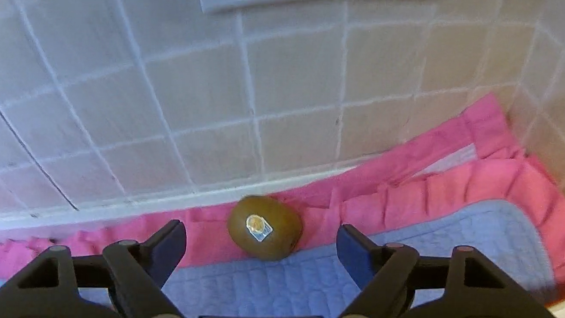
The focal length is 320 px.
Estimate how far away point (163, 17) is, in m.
0.190
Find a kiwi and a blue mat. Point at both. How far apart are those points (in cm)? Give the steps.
Kiwi: at (265, 227), depth ≈ 26.8 cm
Blue mat: at (490, 233), depth ≈ 25.5 cm
Difference in the image plane ≈ 22.5 cm
Depth difference = 26.8 - 25.5 = 1.3 cm
Straight-line distance = √(difference in the image plane² + depth difference²) = √(22.5² + 1.3²) = 22.5 cm
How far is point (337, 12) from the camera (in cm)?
20.2
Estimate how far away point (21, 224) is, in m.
0.321
